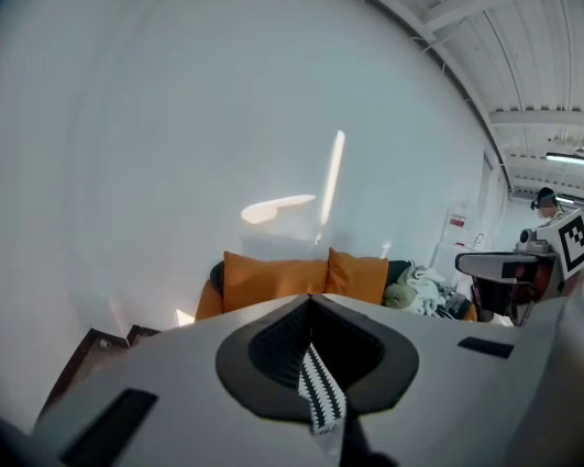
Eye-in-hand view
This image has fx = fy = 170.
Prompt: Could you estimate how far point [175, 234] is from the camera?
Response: approx. 27.9 in

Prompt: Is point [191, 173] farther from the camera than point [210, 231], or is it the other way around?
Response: point [210, 231]

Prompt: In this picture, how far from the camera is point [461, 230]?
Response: approx. 47.2 in

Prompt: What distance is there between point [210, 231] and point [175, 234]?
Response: approx. 6.7 in

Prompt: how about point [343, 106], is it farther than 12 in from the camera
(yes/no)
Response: yes

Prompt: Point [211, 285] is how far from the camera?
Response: approx. 30.1 in

